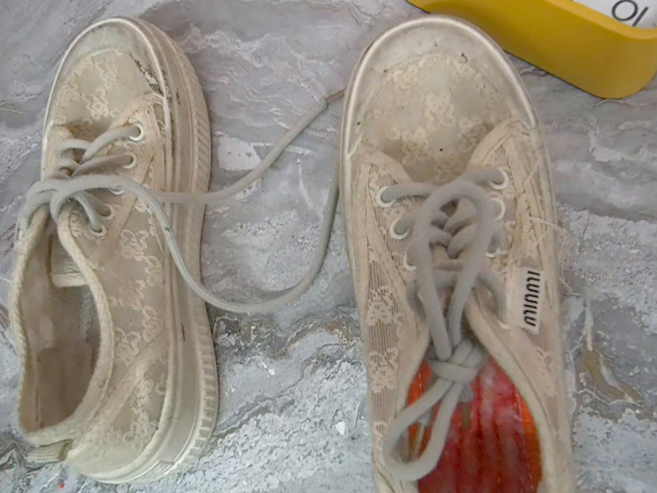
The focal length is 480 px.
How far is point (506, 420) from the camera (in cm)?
17.0
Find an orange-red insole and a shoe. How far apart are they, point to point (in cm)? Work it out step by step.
Orange-red insole: at (480, 490), depth ≈ 17.3 cm
Shoe: at (451, 224), depth ≈ 19.0 cm
Difference in the image plane ≈ 9.2 cm
Depth difference = 19.0 − 17.3 = 1.7 cm
Distance = √(difference in the image plane² + depth difference²) = √(9.2² + 1.7²) = 9.4 cm
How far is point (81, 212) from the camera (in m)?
0.227
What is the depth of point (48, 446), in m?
0.197
